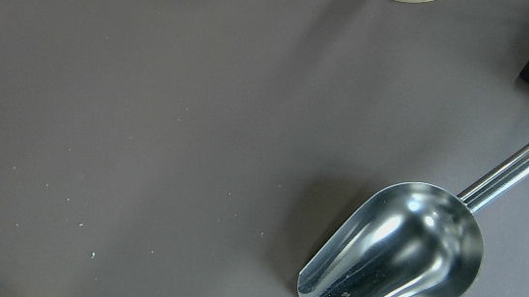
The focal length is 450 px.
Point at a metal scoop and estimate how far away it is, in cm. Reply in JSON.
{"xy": [406, 255], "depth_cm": 35.6}
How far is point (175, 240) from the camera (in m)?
0.37
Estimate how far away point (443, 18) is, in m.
0.41
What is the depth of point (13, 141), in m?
0.39
